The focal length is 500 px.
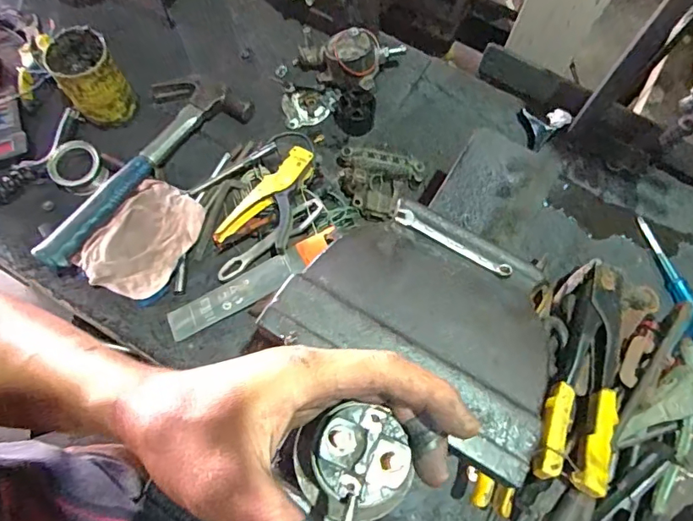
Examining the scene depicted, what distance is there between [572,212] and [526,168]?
20.7cm

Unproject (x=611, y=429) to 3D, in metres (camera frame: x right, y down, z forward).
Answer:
(0.245, 0.156, 0.467)

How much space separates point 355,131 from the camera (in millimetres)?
709

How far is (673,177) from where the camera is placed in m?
0.702

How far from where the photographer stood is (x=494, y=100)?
73.9 centimetres

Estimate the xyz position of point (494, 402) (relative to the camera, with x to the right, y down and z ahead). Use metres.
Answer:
(0.098, 0.093, 0.332)

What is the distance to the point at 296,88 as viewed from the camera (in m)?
0.742

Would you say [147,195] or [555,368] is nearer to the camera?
[555,368]

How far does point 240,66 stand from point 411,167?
308mm

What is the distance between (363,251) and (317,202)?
0.261m

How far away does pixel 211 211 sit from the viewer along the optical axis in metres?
0.660

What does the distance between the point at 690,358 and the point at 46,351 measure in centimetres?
59.9

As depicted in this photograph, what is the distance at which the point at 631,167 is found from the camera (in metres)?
0.705

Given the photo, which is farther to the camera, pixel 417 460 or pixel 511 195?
pixel 511 195

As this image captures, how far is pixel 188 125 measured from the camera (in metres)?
0.686

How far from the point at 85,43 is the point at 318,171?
34.1 centimetres

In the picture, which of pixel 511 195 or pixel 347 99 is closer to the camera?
pixel 511 195

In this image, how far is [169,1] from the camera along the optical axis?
2.442ft

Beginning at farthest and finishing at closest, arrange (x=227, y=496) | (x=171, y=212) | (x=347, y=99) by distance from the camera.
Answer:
1. (x=347, y=99)
2. (x=171, y=212)
3. (x=227, y=496)

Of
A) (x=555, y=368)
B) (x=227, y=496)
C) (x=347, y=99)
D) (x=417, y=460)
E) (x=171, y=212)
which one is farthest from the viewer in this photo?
(x=347, y=99)

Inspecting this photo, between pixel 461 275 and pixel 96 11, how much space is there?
0.723 metres

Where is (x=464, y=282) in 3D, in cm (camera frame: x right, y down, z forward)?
(9.4, 1.7, 40.1)

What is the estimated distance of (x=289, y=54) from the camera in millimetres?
756
